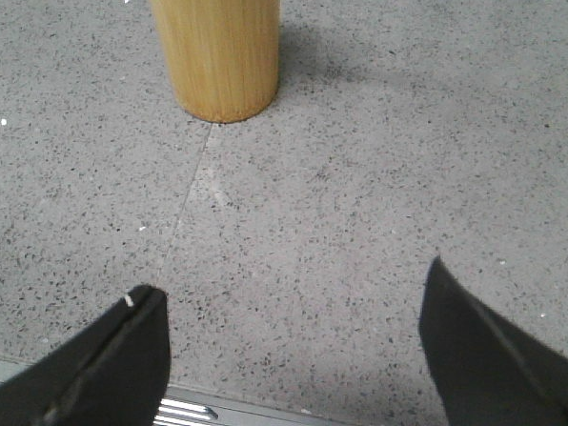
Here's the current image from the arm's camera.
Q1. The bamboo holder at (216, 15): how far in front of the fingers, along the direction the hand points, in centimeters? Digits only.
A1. 18.2

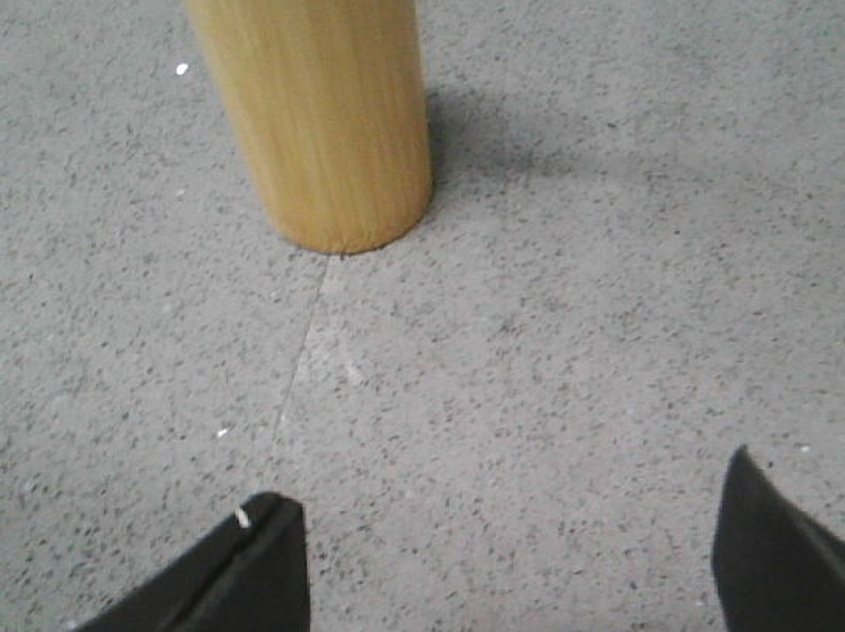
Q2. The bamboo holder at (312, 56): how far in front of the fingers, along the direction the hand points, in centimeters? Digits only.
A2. 17.5

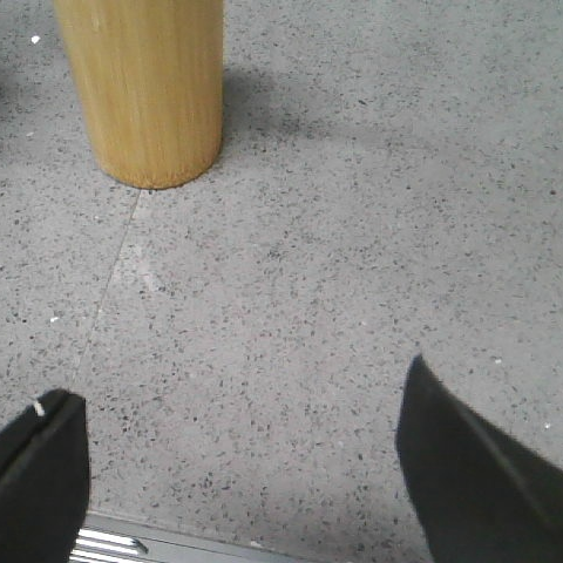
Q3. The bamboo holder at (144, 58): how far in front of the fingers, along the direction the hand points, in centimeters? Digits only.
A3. 18.2

